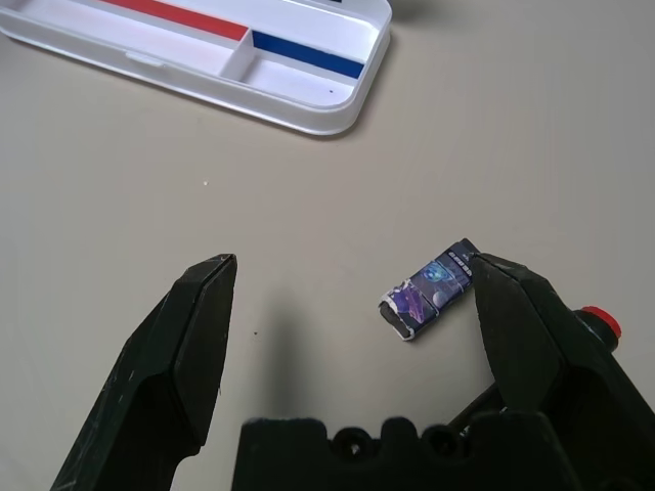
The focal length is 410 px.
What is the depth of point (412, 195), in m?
0.176
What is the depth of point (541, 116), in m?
0.195
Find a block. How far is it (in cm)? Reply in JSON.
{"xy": [430, 289], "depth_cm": 14.7}
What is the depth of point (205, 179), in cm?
17.7
